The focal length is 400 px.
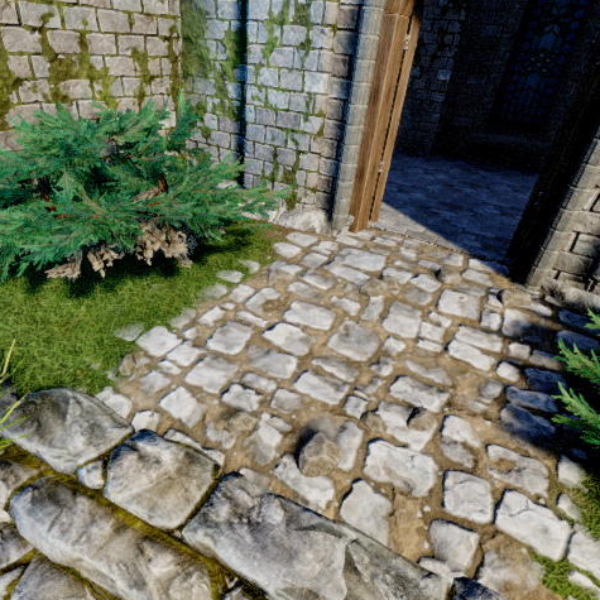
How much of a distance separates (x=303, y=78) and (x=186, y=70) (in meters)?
1.79

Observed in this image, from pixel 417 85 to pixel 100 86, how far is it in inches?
261

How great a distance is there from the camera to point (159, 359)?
3043 mm

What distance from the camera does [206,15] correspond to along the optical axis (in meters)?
4.80

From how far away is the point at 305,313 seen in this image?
3.60 m

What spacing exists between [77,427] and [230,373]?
1.08m

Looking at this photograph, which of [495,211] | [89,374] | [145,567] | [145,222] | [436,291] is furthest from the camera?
[495,211]

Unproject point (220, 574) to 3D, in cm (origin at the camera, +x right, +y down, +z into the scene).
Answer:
(-44, 151, 207)

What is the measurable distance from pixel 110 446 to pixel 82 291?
1750 mm

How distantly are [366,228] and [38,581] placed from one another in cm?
455

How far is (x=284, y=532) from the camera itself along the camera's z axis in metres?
2.09

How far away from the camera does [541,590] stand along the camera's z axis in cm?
194

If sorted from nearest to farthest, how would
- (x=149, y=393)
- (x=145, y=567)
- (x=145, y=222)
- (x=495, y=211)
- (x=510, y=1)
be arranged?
(x=145, y=567) → (x=149, y=393) → (x=145, y=222) → (x=495, y=211) → (x=510, y=1)

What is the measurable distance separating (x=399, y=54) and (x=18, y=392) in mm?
4573

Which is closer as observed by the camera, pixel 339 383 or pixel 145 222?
pixel 339 383

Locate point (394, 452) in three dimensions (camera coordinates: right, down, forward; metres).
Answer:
(0.60, 0.98, 2.53)

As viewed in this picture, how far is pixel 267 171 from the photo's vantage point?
4.97 metres

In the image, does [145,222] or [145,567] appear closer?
[145,567]

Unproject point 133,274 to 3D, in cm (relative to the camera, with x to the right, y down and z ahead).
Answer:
(-163, -23, 387)

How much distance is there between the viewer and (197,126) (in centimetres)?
546

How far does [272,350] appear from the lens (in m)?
3.21

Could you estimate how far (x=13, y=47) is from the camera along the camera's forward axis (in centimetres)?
356

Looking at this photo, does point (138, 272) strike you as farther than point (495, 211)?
No
